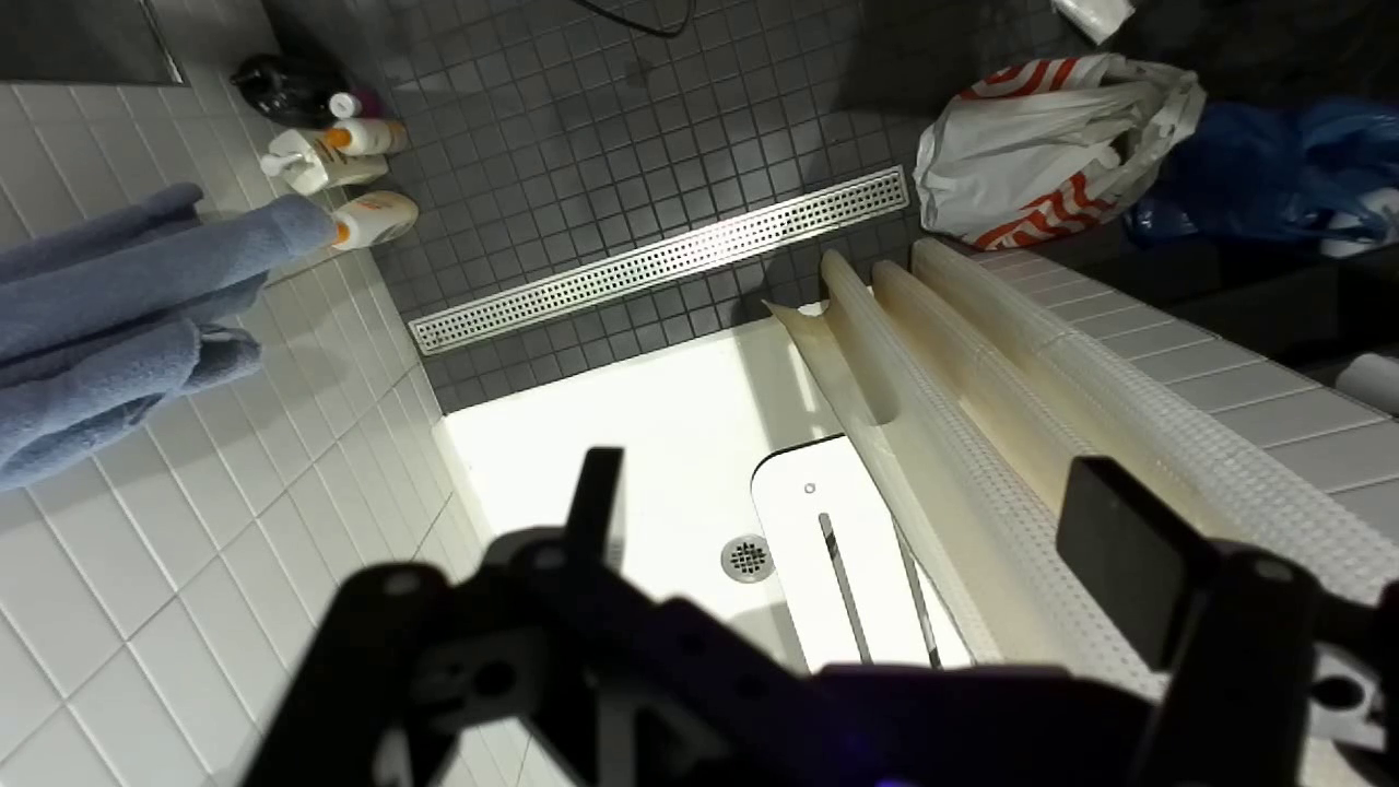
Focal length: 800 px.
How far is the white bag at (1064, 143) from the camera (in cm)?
131.8
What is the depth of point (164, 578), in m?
0.827
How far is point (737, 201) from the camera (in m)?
1.565
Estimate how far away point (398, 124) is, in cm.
150.4
